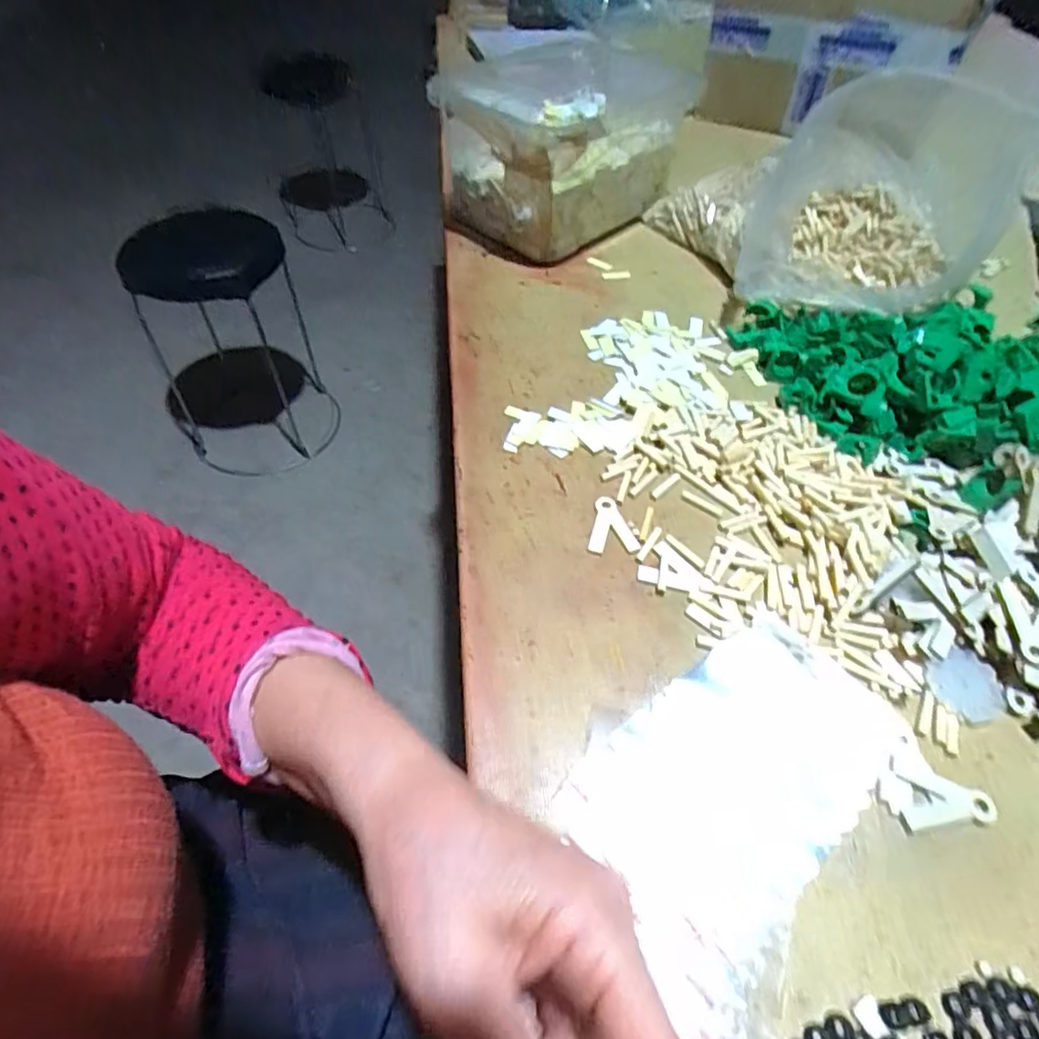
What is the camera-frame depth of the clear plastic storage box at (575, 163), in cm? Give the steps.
Edge pixels: (427, 99), (690, 99)
True span across the line of sight ≈ 27.4 cm
Span in the image = 690 − 427 = 263 px
Focal length ≈ 600 px
Depth = focal length × true span ÷ span in the image = 600 × 27.4 ÷ 263 = 62.5 cm
